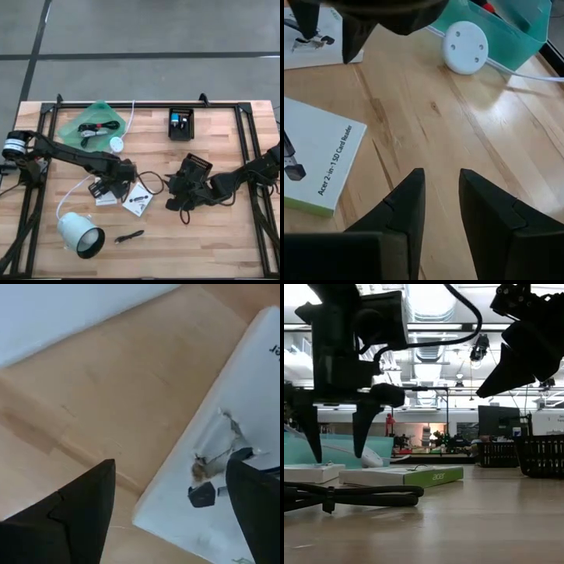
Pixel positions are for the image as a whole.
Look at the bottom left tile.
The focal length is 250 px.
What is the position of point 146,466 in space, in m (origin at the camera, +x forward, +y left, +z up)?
(0.133, -0.004, -0.022)

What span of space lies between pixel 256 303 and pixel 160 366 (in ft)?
0.16

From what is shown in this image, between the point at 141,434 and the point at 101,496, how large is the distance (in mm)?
51

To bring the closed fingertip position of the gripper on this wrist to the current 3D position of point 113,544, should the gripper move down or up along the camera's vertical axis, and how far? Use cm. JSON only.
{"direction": "down", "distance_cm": 5.3}

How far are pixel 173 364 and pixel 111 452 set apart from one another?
0.179 feet

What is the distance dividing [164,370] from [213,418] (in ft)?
0.10

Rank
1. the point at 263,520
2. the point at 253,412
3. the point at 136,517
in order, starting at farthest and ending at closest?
the point at 136,517, the point at 253,412, the point at 263,520

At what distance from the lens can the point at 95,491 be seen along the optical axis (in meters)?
0.08

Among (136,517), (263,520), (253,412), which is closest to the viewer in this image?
(263,520)

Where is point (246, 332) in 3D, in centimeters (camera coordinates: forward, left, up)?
(10.7, -4.6, 3.9)

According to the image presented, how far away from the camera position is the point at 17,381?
12.7cm

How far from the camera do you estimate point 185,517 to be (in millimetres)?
122

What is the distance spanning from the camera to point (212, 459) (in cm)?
11.1

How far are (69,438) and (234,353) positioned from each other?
0.09m

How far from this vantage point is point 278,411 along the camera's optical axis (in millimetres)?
101

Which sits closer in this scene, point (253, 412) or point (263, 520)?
point (263, 520)

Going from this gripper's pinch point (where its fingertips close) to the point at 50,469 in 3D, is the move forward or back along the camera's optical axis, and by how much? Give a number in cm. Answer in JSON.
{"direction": "forward", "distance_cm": 3.1}

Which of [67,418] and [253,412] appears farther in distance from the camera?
[67,418]

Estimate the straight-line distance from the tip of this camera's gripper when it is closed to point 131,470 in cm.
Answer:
3.2

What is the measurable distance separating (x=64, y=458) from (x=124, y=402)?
4.6 cm

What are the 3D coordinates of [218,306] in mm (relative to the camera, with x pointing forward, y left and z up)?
(106, -33, 50)

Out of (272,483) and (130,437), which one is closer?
(272,483)

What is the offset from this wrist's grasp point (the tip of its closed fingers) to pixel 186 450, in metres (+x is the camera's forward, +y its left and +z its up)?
(0.004, -0.007, 0.008)

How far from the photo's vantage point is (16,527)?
39 millimetres

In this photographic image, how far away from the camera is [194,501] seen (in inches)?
4.68

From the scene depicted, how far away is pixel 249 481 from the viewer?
0.09m

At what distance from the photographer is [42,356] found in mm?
121
